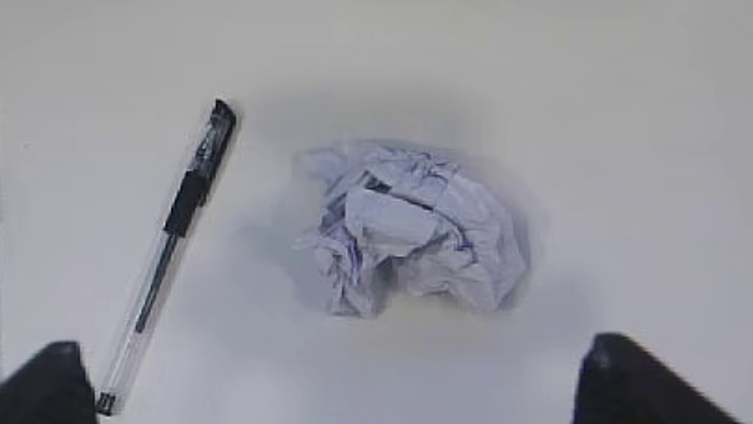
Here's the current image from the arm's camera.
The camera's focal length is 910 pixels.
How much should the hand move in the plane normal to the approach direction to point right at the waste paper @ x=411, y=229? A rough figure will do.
right by 0.04 m, down by 0.09 m

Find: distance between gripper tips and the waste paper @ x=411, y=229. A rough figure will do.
approximately 0.23 m

